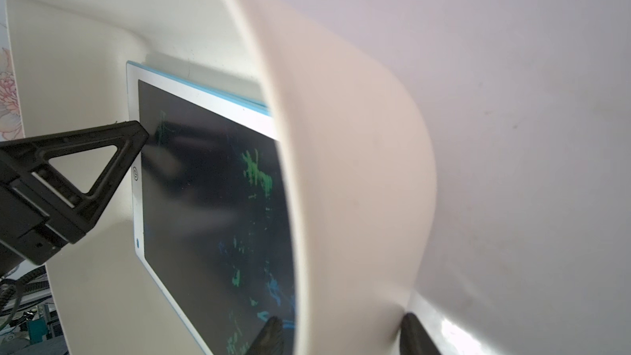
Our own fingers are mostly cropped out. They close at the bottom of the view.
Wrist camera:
the tablet lateral displacement relative to the gripper ... Left: 0.082 m
the tablet forward separation from the fingertips along the approach axis ... 0.079 m
